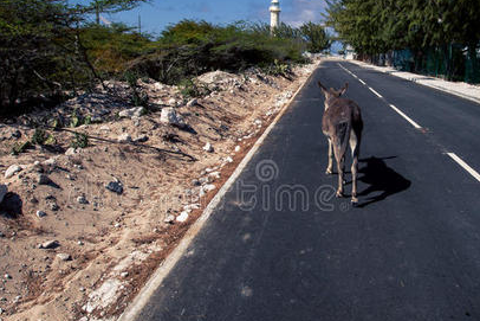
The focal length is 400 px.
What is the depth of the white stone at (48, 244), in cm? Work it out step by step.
Opposite edges: (38, 245), (59, 244)
Physical span: about 25.2 cm
Span in the image = sqrt((59 - 38)^2 + (245 - 244)^2) = 21 px
Depth = focal length * physical span / span in the image = 400 * 25.2 / 21 = 480.0 cm
